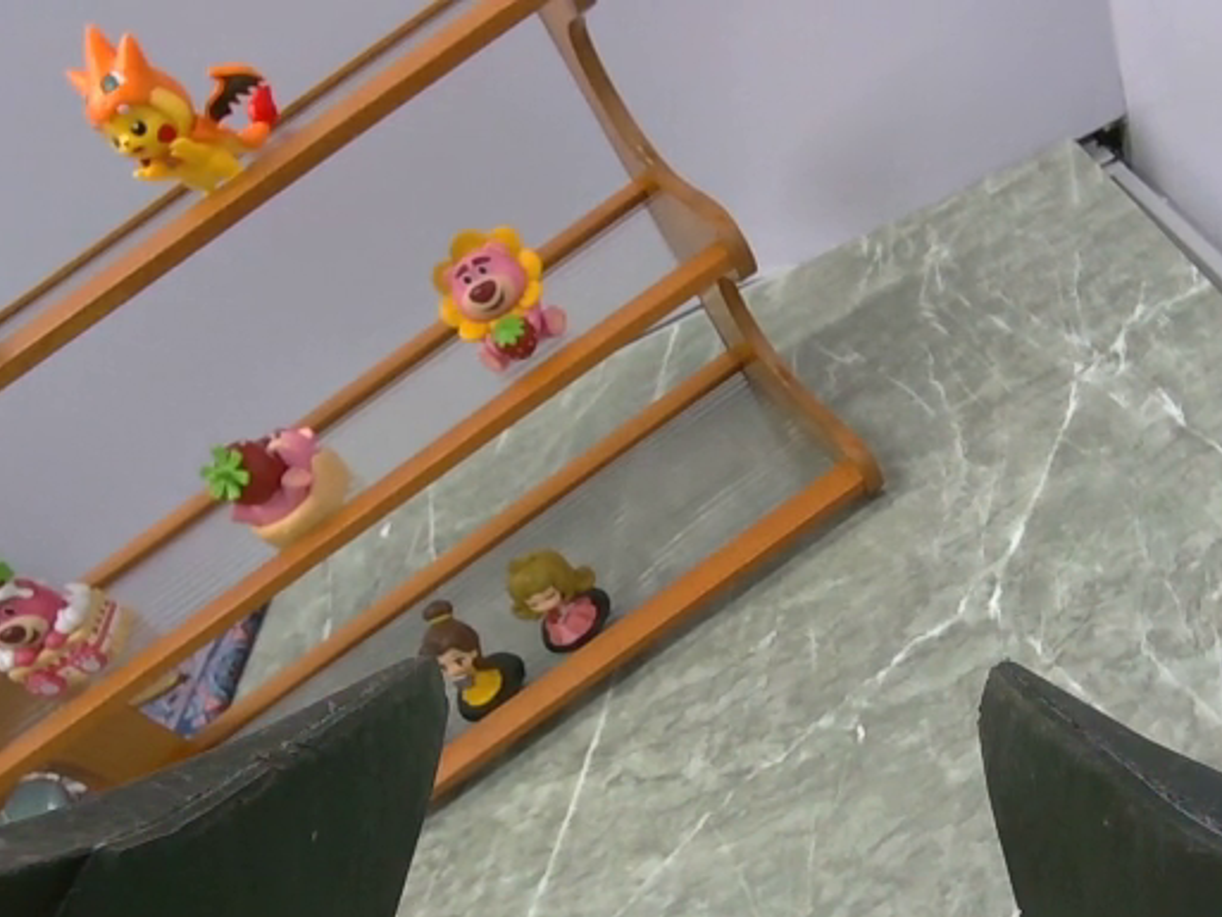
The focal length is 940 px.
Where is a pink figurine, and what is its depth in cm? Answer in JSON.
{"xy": [55, 637], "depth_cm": 46.6}
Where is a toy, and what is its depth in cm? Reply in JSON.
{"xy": [139, 105], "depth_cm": 37.9}
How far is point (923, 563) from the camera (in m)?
0.49
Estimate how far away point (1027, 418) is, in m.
0.52
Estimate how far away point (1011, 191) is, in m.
0.67
